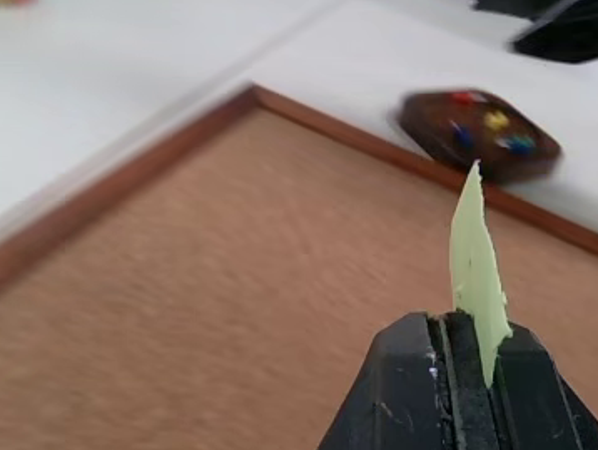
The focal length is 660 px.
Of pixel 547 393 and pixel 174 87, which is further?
pixel 174 87

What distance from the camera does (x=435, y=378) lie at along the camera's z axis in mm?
70

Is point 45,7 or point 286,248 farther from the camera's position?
point 45,7

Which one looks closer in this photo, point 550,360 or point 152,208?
point 550,360

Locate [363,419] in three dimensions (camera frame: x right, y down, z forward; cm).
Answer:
(0.7, 2.0, 6.7)

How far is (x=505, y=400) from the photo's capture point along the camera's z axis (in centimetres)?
6.6

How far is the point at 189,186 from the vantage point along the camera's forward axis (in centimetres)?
31.4

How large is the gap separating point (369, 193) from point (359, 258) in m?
0.056

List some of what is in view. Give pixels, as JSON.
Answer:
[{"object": "note", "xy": [473, 256]}]

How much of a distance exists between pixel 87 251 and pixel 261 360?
0.278 ft

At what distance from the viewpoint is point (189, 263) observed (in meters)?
0.270

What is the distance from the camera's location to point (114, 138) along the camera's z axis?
0.344m

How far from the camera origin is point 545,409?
64 mm

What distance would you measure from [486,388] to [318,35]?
46.9cm

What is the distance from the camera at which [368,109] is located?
0.425m

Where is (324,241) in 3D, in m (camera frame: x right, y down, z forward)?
(0.012, 0.008, 0.297)

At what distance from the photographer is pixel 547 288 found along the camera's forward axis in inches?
11.75

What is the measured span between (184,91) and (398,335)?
1.115 feet
